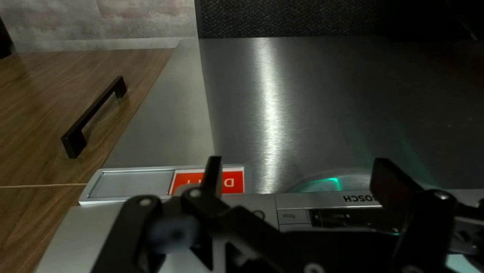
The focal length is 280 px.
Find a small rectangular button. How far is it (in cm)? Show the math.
Pixel: (291, 216)
Edge pixels: (278, 217), (309, 216)
Span in the image = sqrt((309 - 278)^2 + (217 - 216)^2) = 31 px
Real span: about 2.8 cm
Distance from the camera = focal length * real span / span in the image = 280 * 2.8 / 31 = 25.3 cm
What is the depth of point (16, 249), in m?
0.266
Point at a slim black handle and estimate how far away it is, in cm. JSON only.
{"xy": [73, 138], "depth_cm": 37.8}
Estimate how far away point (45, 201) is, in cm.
32.0
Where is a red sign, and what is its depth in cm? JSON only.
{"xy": [187, 176], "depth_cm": 30.8}
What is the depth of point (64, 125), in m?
0.459
